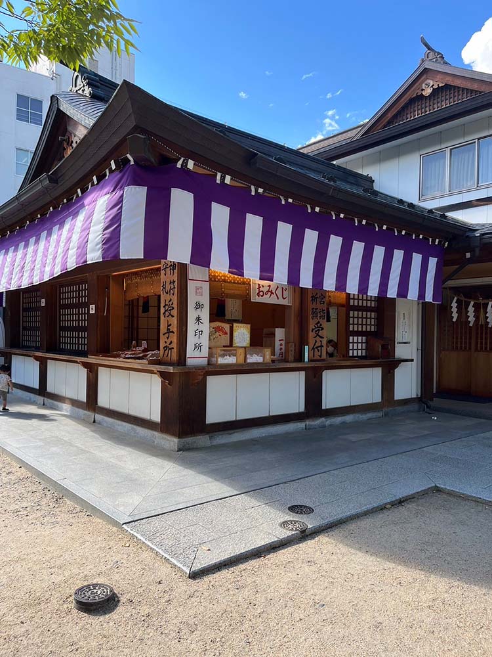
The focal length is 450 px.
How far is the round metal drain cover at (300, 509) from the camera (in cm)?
437.9
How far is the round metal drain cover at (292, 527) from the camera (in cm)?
399.2
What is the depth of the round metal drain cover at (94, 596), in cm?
296.6
